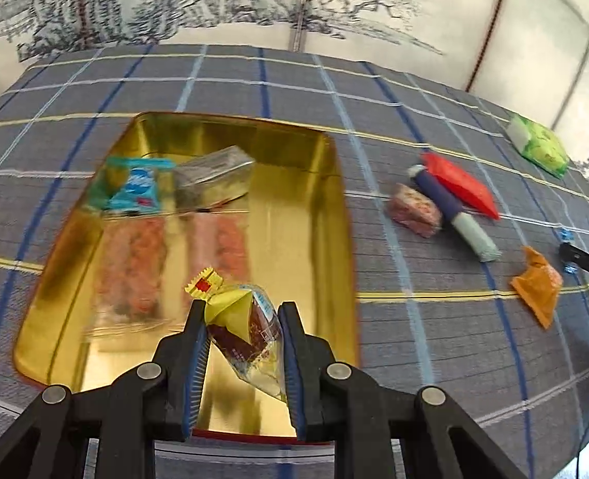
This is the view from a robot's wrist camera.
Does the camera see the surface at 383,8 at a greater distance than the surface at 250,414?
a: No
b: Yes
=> b
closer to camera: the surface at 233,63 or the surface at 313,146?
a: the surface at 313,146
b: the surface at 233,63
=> a
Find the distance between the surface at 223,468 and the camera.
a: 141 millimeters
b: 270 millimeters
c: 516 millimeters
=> a
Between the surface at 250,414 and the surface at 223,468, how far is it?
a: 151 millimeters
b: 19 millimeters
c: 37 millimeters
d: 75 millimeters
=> c
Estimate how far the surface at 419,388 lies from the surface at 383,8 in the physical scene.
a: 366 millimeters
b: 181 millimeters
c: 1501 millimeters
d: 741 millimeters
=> d
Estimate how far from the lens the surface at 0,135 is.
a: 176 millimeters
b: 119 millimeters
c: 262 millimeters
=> c
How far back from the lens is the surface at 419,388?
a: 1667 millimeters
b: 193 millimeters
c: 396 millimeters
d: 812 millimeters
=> b
